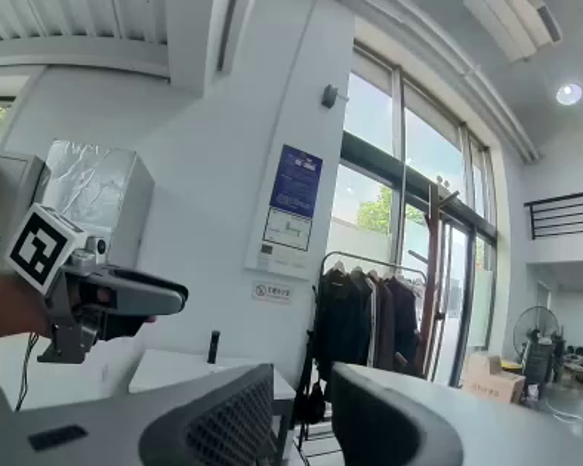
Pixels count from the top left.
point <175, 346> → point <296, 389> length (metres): 0.80
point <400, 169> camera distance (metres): 2.19
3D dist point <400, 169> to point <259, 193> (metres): 1.63
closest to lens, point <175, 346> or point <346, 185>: point <175, 346>
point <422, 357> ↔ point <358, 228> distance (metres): 1.50
